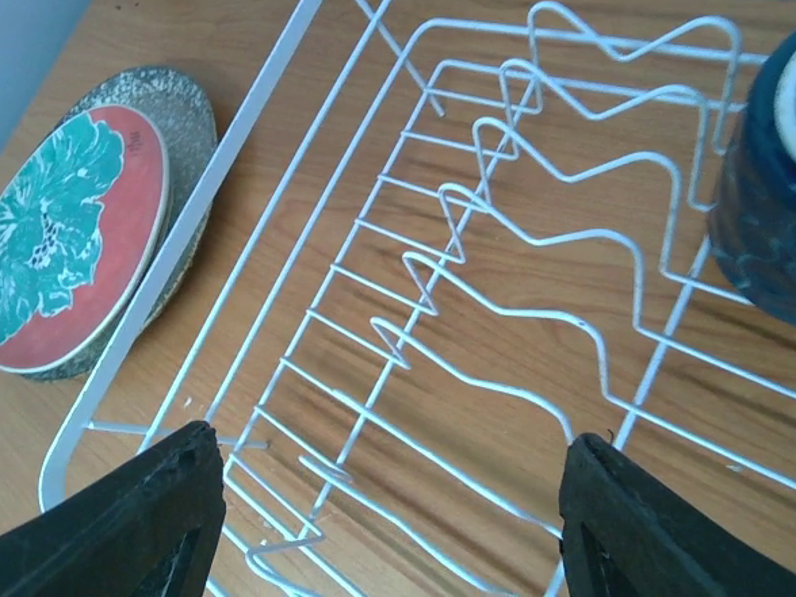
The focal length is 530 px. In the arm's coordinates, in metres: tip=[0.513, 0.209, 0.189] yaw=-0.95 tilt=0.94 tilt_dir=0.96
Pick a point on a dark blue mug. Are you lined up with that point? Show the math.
Dark blue mug: pixel (766, 214)
Going straight down, the gripper lands at: (557, 469)
Error right in the image ≈ 0.085 m
Error up in the image ≈ 0.069 m
Image right, in the arm's axes = (cos(yaw), sin(yaw)) = (cos(-0.95), sin(-0.95)) = (0.582, -0.813)
Image up, in the arm's axes = (-sin(yaw), cos(yaw)) = (0.813, 0.582)
Move = error right × image right + error up × image up = 0.085 × (0.582, -0.813) + 0.069 × (0.813, 0.582) = (0.106, -0.029) m
Target = tip + move = (0.513, 0.209) + (0.106, -0.029) = (0.619, 0.180) m
Length of the move = √(0.106² + (-0.029)²) = 0.110 m
Lined up (within 0.02 m)? 0.110 ≥ 0.02, so no
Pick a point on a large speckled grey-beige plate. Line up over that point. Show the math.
Large speckled grey-beige plate: pixel (163, 92)
Going straight down, the gripper lands at: (557, 469)
Error right in the image ≈ -0.289 m
Error up in the image ≈ 0.303 m
Image right, in the arm's axes = (cos(yaw), sin(yaw)) = (cos(-0.95), sin(-0.95)) = (0.582, -0.813)
Image up, in the arm's axes = (-sin(yaw), cos(yaw)) = (0.813, 0.582)
Move = error right × image right + error up × image up = -0.289 × (0.582, -0.813) + 0.303 × (0.813, 0.582) = (0.078, 0.411) m
Target = tip + move = (0.513, 0.209) + (0.078, 0.411) = (0.591, 0.620) m
Length of the move = √(0.078² + 0.411²) = 0.418 m
Already lined up (within 0.02 m)? 0.418 ≥ 0.02, so no
